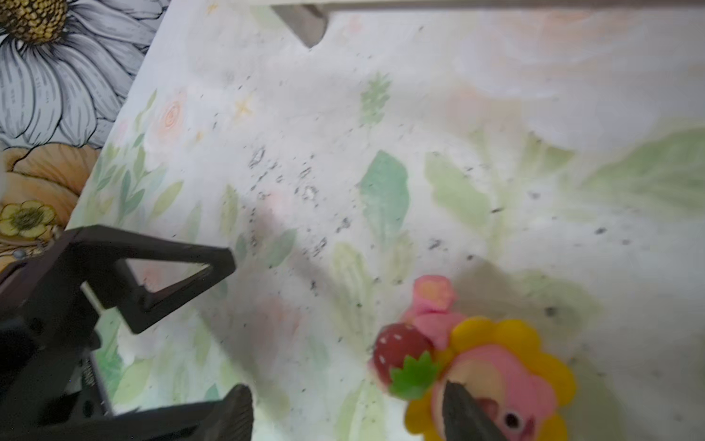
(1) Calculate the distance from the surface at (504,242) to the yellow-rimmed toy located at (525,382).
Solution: The direct distance between the surface at (504,242) and the yellow-rimmed toy located at (525,382) works out to 55 mm.
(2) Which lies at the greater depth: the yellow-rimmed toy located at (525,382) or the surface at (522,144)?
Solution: Of the yellow-rimmed toy located at (525,382) and the surface at (522,144), the one with the larger depth is the surface at (522,144).
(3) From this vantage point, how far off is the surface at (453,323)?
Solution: The depth at the surface at (453,323) is 114 mm.
